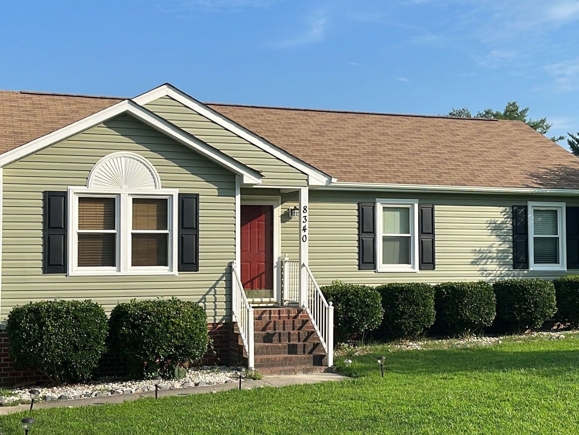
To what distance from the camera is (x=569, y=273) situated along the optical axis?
54.5ft

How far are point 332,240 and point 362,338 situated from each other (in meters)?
2.08

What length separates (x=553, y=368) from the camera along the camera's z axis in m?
11.0

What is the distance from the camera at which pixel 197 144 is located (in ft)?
39.7

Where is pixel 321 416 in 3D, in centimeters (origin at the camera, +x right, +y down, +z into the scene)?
(36, 226, 824)

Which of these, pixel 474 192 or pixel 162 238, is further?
pixel 474 192

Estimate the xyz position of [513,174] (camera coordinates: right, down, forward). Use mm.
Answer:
(5239, -1009, 16888)

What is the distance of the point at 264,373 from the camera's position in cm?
1158

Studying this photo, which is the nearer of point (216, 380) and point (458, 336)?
point (216, 380)

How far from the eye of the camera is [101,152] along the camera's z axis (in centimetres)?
1183

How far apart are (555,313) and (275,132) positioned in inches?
297

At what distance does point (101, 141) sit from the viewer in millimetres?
11839

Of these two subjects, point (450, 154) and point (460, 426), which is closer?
point (460, 426)

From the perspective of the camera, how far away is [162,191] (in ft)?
39.7

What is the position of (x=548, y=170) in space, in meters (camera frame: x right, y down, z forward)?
(6.25, -1.13, 17.42)

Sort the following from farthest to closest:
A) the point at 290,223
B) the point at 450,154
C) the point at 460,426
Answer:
the point at 450,154
the point at 290,223
the point at 460,426

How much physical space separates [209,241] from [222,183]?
3.36 ft

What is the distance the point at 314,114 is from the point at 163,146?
7548 millimetres

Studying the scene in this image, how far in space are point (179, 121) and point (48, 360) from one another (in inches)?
197

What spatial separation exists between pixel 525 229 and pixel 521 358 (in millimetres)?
5033

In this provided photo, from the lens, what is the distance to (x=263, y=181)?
1319 cm

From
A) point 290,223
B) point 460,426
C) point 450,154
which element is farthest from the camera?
point 450,154

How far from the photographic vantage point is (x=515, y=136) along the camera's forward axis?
19.6 metres
